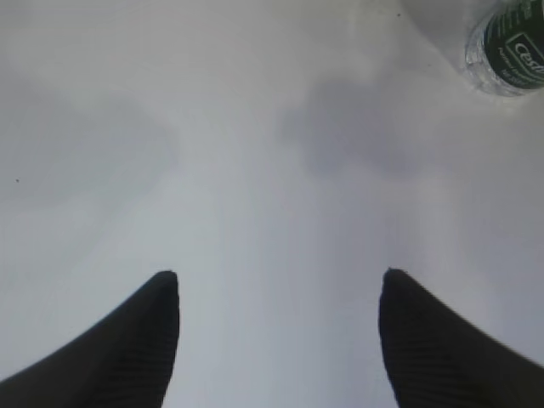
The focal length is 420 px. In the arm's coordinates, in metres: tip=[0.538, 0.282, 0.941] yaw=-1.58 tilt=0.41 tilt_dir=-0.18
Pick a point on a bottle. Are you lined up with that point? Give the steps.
Bottle: at (505, 46)
Spot straight below the gripper: (258, 245)
Offset right in the image ≈ 0.144 m
Offset up in the image ≈ 0.123 m
Image right, in the arm's axes = (cos(yaw), sin(yaw)) = (cos(-1.58), sin(-1.58)) = (-0.009, -1.000)
Image up, in the arm's axes = (-sin(yaw), cos(yaw)) = (1.000, -0.009)
Move = offset right × image right + offset up × image up = 0.144 × (-0.009, -1.000) + 0.123 × (1.000, -0.009) = (0.122, -0.145) m
Target = tip + move = (0.538, 0.282) + (0.122, -0.145) = (0.660, 0.137) m
Length of the move = √(0.122² + (-0.145)²) = 0.189 m
Lined up (within 0.02 m)? 0.189 ≥ 0.02, so no
